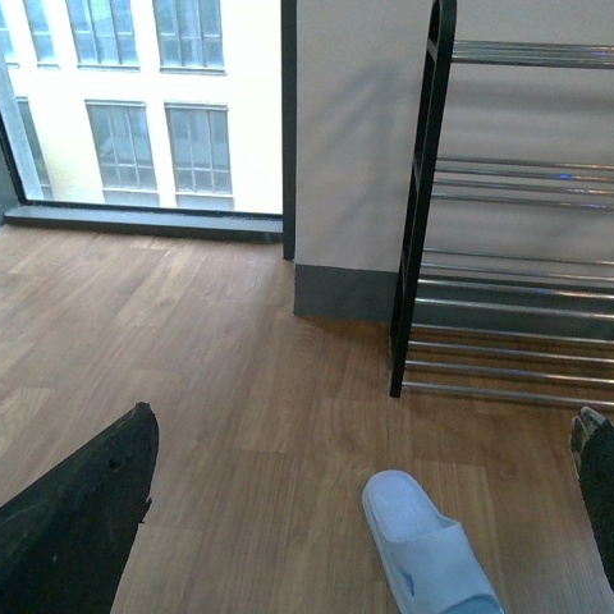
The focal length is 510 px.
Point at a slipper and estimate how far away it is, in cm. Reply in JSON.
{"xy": [435, 574], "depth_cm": 53.5}
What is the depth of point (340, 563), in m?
0.598
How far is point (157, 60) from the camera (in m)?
1.412
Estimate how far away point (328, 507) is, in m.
0.661
